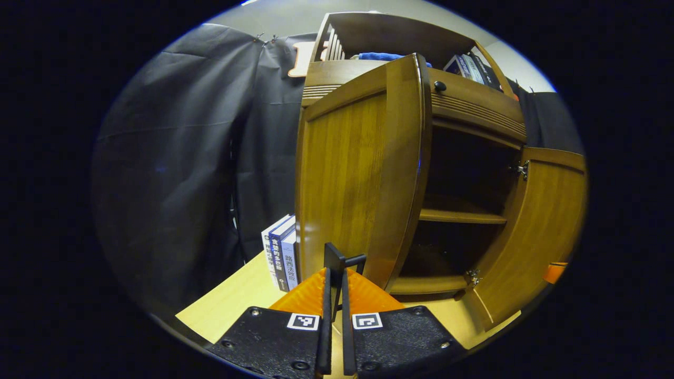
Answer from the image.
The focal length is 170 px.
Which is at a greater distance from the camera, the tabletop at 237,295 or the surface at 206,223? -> Of the two, the tabletop at 237,295 and the surface at 206,223, the farther is the surface at 206,223.
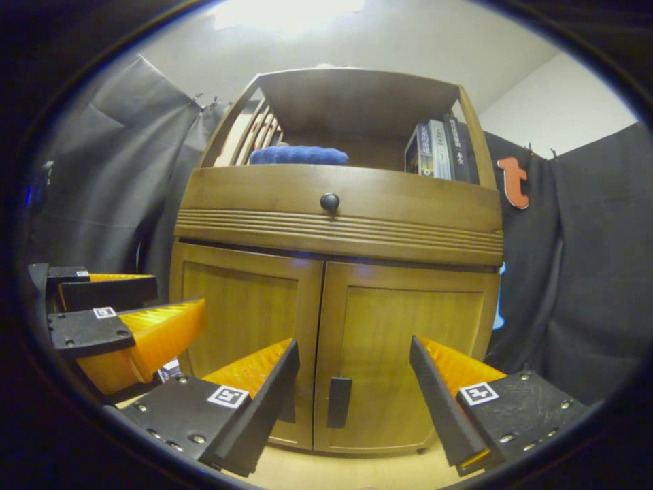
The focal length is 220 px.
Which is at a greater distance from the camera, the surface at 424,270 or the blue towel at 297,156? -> Of the two, the surface at 424,270 and the blue towel at 297,156, the farther is the blue towel at 297,156.
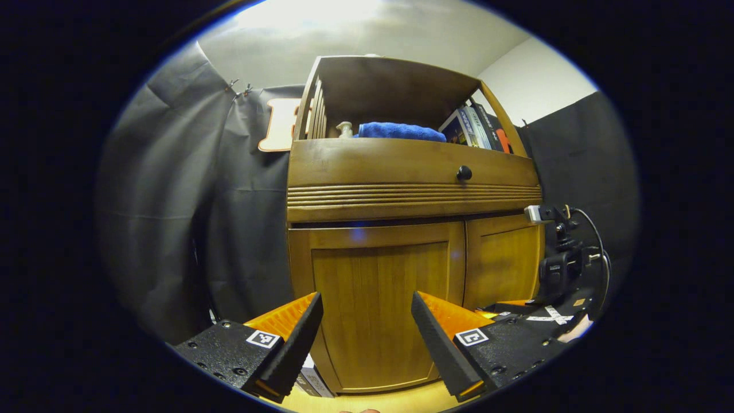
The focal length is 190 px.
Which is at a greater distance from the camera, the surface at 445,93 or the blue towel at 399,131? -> Of the two, the surface at 445,93 and the blue towel at 399,131, the farther is the surface at 445,93.
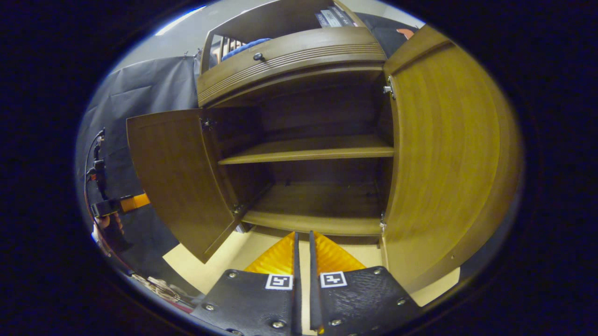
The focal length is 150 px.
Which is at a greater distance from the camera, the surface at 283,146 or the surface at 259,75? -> Of the two, the surface at 283,146 and the surface at 259,75, the farther is the surface at 283,146.
